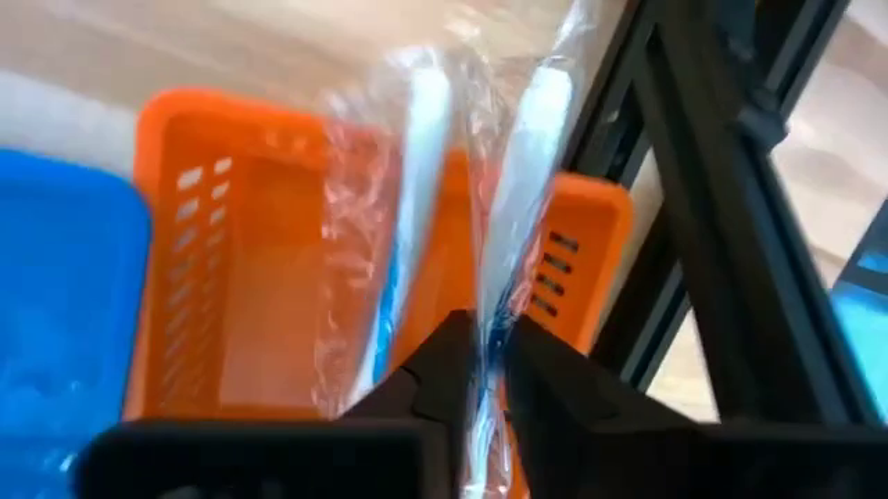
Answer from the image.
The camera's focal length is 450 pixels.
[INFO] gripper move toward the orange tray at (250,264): 74 millimetres left, 0 millimetres up and 40 millimetres forward
